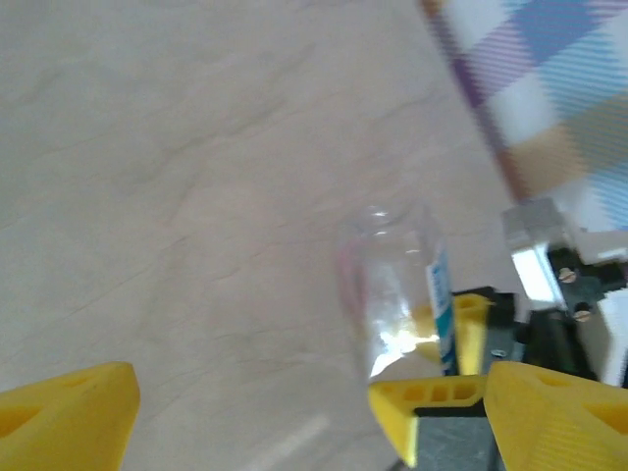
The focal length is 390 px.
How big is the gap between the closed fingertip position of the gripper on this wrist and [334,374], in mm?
296

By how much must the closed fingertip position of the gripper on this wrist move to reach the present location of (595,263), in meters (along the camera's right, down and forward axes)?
(0.110, -0.025, 0.055)

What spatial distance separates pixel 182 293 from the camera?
0.326m

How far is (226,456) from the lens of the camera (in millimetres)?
309

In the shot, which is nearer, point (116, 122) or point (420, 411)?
point (420, 411)

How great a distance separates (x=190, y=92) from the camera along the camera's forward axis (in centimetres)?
37.8

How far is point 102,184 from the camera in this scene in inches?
12.55

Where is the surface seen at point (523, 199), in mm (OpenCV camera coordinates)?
(363, -63, 646)

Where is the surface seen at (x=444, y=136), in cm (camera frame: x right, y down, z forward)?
(19.5, -14.2, 54.7)

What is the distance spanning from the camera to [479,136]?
0.588 m

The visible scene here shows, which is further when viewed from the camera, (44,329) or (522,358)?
(44,329)

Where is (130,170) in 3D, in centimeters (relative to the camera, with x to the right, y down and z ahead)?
(-15.4, -5.8, 33.3)

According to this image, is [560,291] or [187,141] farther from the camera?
[187,141]

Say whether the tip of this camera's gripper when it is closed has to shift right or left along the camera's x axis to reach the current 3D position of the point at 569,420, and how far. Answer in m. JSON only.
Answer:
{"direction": "right", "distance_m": 0.043}

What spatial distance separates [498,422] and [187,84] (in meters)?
0.385

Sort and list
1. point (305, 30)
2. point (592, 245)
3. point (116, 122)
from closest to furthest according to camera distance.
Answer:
point (592, 245)
point (116, 122)
point (305, 30)

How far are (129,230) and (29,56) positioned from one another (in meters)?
0.167

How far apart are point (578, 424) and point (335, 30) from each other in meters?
0.528

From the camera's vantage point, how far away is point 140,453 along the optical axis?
283 mm

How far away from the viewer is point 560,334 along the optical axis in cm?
18.3

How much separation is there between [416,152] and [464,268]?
0.164 metres

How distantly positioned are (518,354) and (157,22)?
42.3 cm

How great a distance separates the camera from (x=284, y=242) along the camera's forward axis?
0.383 meters

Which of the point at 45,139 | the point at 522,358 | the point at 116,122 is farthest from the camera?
the point at 116,122

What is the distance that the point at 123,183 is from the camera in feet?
1.071

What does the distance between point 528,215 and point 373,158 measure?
0.308 meters

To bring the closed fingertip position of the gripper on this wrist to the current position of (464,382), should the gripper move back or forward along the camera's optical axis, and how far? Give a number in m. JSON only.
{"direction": "forward", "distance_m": 0.088}
